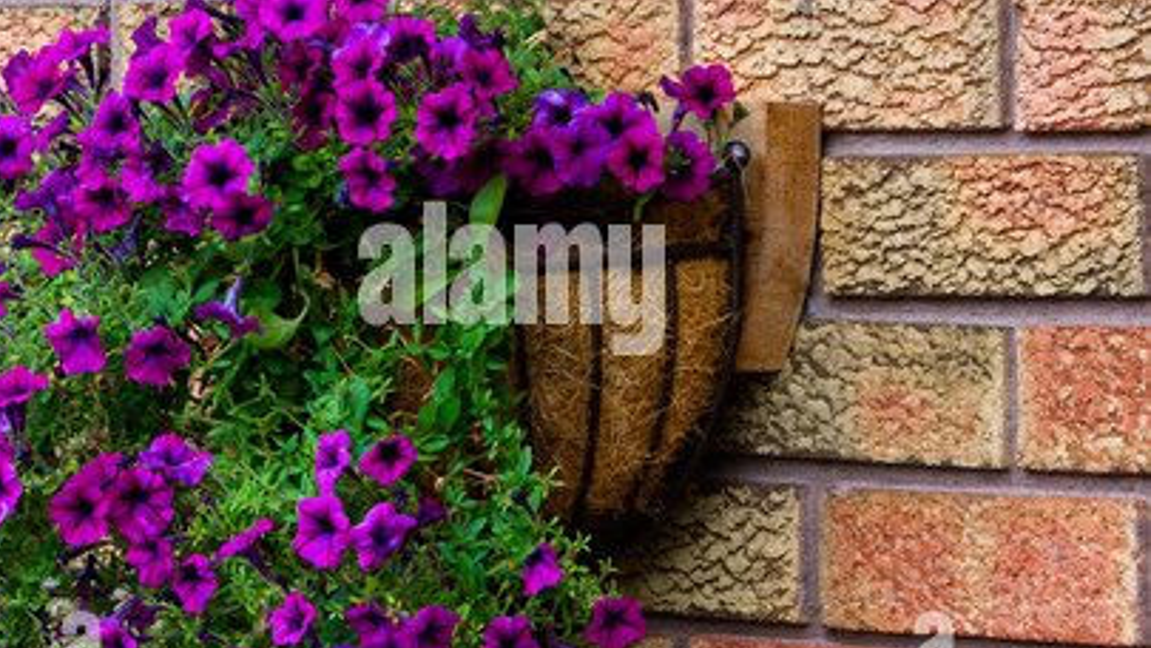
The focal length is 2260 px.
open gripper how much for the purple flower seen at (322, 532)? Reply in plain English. In reality, the purple flower seen at (322, 532) is 0.04 metres wide.
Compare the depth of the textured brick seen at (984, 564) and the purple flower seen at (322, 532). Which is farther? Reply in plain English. In this photo, of the textured brick seen at (984, 564) and the purple flower seen at (322, 532), the more distant one is the textured brick.
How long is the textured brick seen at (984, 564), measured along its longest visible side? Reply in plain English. In the real world, the longest dimension of the textured brick seen at (984, 564) is about 0.23 metres.
